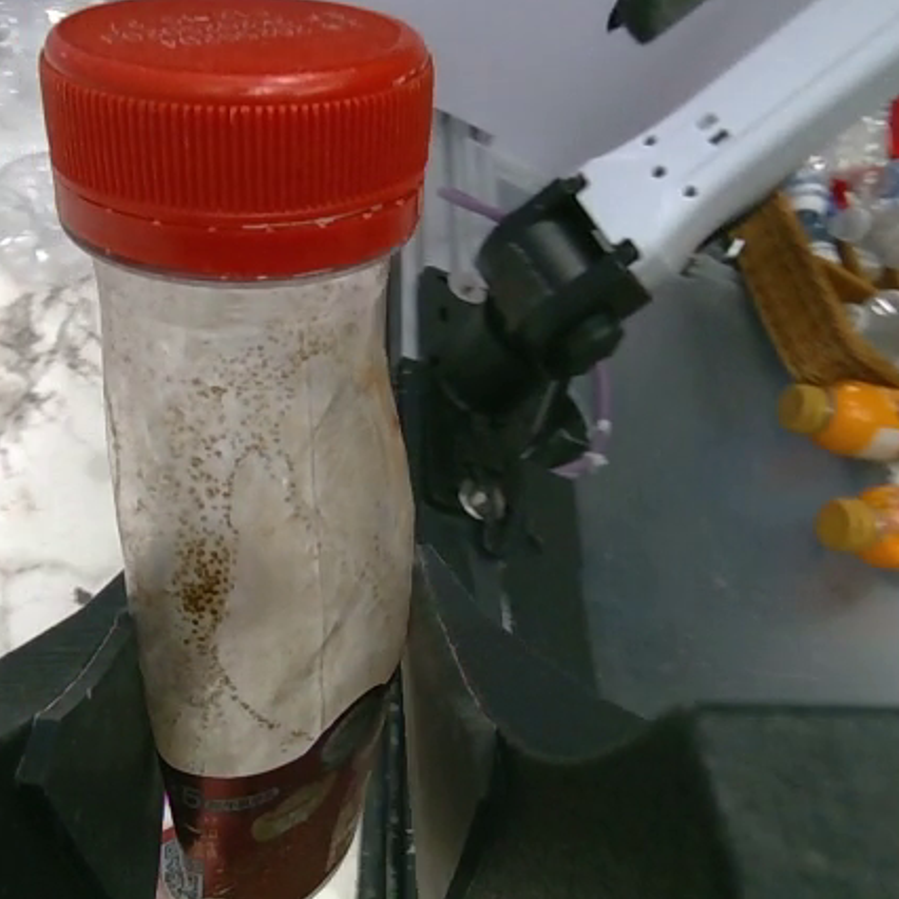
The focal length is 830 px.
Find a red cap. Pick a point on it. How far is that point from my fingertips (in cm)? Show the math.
Where the fingertips would meet: pixel (292, 564), depth: about 14.9 cm
Red cap: pixel (233, 131), depth: about 6.9 cm
Forward = object depth - fingertip depth = 6.9 - 14.9 = -8.0 cm
Right of the fingertips: about -0.1 cm
Down from the fingertips: about -4.6 cm
Distance = sqrt(forward^2 + right^2 + down^2) = sqrt((-8.0)^2 + (-0.1)^2 + (-4.6)^2) = 9.2 cm
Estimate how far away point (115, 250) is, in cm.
8.0
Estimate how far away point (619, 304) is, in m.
0.43
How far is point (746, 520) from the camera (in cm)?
61.2
